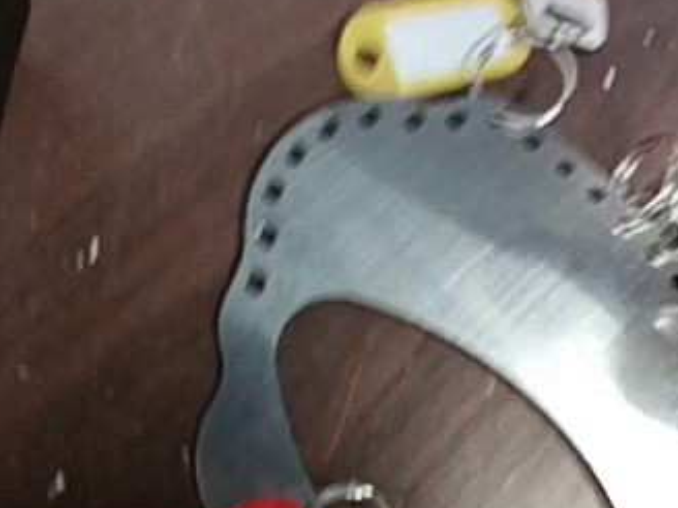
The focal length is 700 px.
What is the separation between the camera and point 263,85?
15.1cm

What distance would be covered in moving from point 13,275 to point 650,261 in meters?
0.144

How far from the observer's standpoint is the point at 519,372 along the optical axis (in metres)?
0.144

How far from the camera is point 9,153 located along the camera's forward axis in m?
0.139

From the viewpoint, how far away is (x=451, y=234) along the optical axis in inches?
5.87

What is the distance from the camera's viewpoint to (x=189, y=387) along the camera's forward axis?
13.5cm

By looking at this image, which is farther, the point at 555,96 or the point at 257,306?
the point at 555,96

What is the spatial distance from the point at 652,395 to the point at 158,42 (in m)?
0.139

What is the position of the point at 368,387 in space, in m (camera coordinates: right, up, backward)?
(0.006, -0.027, -0.140)

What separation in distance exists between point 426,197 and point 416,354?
1.35 inches

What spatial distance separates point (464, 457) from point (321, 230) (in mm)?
56

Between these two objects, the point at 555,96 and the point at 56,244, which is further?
the point at 555,96

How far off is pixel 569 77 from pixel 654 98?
2.5cm

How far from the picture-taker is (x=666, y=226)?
0.158 m

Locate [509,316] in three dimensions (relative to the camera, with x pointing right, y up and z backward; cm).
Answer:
(3.7, -1.4, -14.7)

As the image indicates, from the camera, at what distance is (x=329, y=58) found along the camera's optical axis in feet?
0.507

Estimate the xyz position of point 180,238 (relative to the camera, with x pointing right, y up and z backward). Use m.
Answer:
(-0.032, 0.003, -0.141)

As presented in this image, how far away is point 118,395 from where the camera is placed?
0.434 ft

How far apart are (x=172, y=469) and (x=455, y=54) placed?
0.109 meters

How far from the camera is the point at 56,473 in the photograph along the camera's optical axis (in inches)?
5.00
